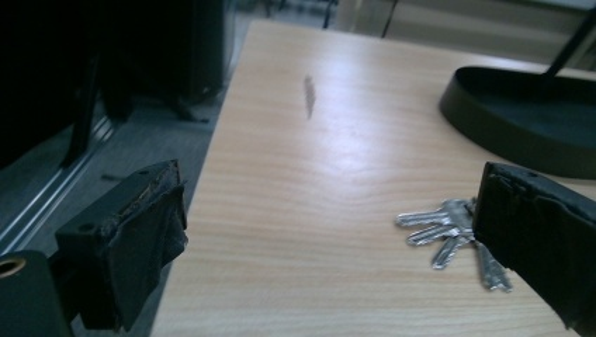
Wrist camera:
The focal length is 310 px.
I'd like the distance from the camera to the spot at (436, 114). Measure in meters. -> It's roughly 0.306 metres from the lens.
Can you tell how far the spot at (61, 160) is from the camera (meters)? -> Roughly 0.997 metres from the viewpoint.
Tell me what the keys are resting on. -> The keys are on the pale wooden tabletop.
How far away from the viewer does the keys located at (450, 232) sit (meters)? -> Its depth is about 0.172 metres.
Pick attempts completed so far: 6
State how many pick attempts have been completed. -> 6 pick attempts have been completed.
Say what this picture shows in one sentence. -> A bunch of silver metal keys lies on a pale wooden tabletop between two dark gripper fingers, with a black tray-like object behind.
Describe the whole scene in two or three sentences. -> A light wooden table fills most of the view, with some silver keys on it near the right gripper finger. A dark, shallow, rounded object with a raised rim stands towards the back right. The floor and some dark shapes are visible to the left of the table, and the picture is somewhat blurry.
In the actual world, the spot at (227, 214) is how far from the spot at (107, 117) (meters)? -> Somewhere around 1.263 metres.
